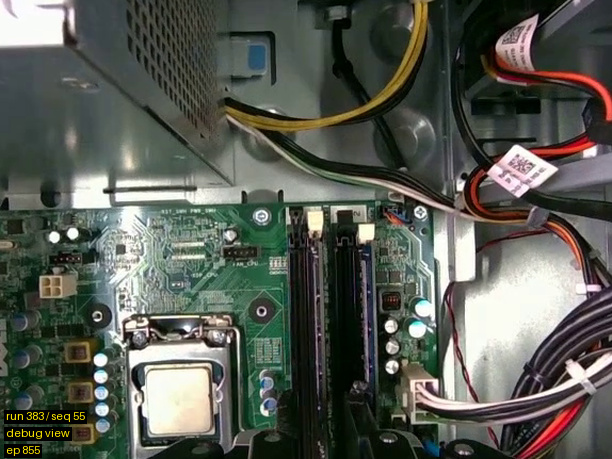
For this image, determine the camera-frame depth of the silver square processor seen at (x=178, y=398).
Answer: Approximately 18.5 centimetres.
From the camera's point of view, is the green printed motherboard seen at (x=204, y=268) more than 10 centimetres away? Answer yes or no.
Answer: Yes.
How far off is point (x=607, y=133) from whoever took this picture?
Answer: Approximately 12.3 centimetres.
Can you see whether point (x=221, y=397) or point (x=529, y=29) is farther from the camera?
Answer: Point (x=221, y=397).
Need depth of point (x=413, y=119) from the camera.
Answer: Approximately 20.8 centimetres.
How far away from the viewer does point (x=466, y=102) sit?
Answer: Approximately 20.3 centimetres.
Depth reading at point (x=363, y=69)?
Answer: Approximately 20.8 centimetres.
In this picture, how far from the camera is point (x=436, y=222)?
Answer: Approximately 20.4 centimetres.
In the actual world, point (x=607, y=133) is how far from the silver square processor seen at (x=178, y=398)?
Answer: Approximately 18.8 centimetres.
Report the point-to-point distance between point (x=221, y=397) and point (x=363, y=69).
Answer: Approximately 16.9 centimetres.
